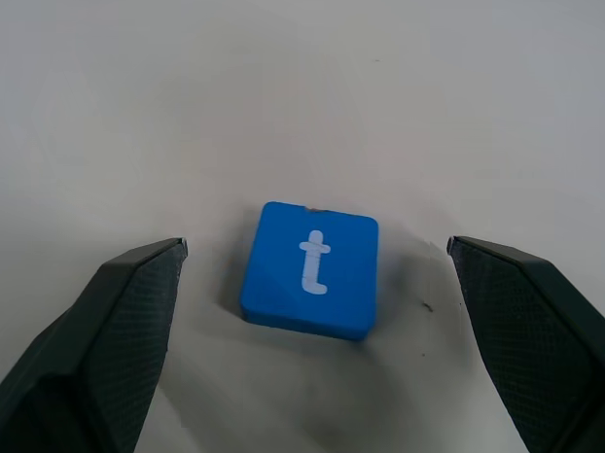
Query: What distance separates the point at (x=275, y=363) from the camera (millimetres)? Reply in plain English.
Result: The camera is separated from the point at (x=275, y=363) by 96 mm.
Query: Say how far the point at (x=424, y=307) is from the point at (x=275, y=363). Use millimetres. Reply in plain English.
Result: Straight-line distance, the point at (x=424, y=307) to the point at (x=275, y=363): 43 mm.
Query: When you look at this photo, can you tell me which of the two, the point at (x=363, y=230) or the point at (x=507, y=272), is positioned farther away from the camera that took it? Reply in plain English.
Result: Between the point at (x=363, y=230) and the point at (x=507, y=272), the more distant from the lens is the point at (x=363, y=230).
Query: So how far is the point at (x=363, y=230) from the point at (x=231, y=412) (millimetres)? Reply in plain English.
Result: As the crow flies, the point at (x=363, y=230) to the point at (x=231, y=412) is 56 mm.
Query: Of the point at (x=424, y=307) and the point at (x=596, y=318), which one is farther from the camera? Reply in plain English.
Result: Between the point at (x=596, y=318) and the point at (x=424, y=307), the one lying at greater depth is the point at (x=424, y=307).
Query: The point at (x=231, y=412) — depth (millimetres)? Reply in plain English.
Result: Measured from the camera, the point at (x=231, y=412) is 89 mm away.
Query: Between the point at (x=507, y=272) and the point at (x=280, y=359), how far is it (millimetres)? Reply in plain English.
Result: The estimated distance from the point at (x=507, y=272) to the point at (x=280, y=359) is 56 mm.
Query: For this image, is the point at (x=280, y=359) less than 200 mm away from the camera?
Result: yes
